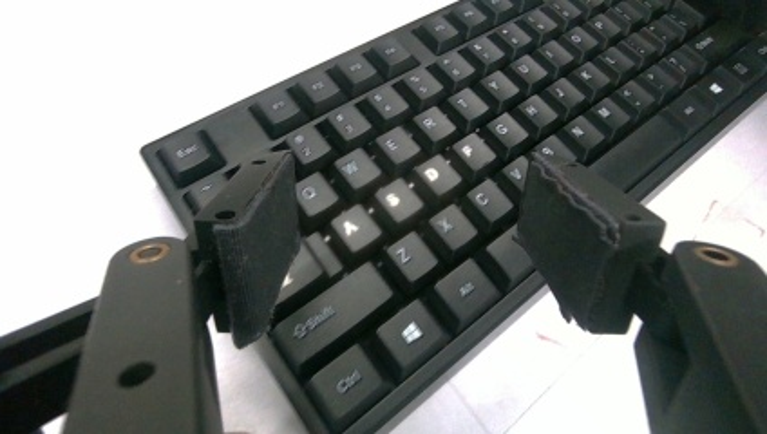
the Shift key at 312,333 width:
1.6cm.
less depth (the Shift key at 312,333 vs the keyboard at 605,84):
The Shift key.
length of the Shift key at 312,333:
3.8cm.
